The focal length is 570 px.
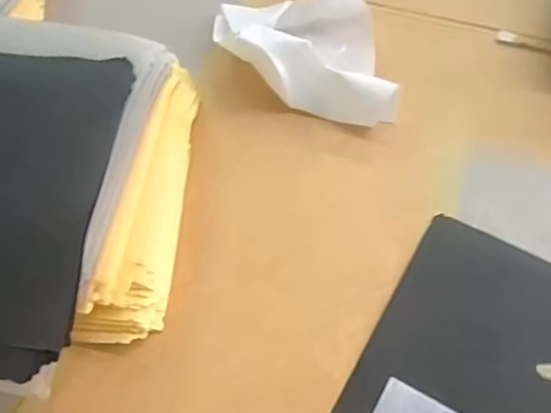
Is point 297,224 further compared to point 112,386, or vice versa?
point 297,224

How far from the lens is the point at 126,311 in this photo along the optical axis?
0.968 feet

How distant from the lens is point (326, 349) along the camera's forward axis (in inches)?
11.45

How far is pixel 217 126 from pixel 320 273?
0.385ft

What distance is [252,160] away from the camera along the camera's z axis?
0.347 m

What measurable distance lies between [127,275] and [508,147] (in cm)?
23.1

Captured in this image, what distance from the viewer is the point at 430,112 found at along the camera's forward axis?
34.8 cm

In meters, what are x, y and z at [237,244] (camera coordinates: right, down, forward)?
(-0.021, 0.021, 0.322)

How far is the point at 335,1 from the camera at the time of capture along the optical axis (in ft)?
1.189

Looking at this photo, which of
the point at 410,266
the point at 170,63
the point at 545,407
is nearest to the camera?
the point at 545,407

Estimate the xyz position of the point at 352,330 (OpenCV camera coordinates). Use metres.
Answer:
(0.040, 0.064, 0.295)

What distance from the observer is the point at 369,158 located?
0.340 metres

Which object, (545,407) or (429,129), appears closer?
(545,407)

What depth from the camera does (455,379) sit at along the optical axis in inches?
11.03

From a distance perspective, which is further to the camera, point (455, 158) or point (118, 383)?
point (455, 158)

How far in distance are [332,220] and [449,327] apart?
87 mm

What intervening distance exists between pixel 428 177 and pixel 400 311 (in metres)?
0.083

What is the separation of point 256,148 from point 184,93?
2.15 inches

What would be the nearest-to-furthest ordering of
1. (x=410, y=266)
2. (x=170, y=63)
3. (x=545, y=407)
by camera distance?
1. (x=545, y=407)
2. (x=410, y=266)
3. (x=170, y=63)

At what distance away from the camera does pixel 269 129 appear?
1.175 ft

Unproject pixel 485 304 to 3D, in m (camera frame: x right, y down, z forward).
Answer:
(0.112, 0.053, 0.297)

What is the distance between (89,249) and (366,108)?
0.571ft

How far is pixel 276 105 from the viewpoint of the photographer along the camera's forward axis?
0.367 metres
